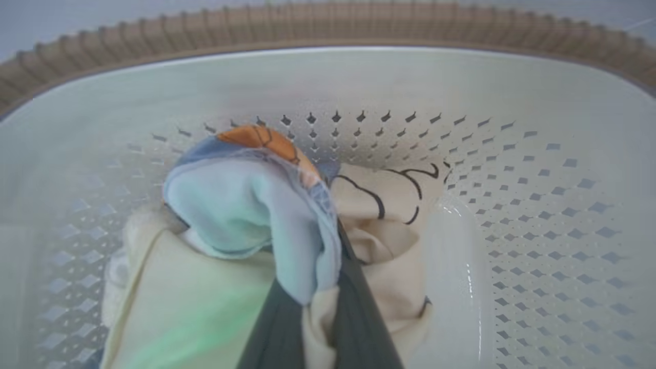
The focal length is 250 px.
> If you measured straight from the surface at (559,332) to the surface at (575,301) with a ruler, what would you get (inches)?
0.9
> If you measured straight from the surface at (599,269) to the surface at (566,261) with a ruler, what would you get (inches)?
0.6
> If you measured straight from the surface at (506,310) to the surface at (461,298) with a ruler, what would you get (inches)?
1.1
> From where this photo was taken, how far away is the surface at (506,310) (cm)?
15.8
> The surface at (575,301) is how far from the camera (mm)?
123
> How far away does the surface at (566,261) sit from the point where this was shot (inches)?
5.0
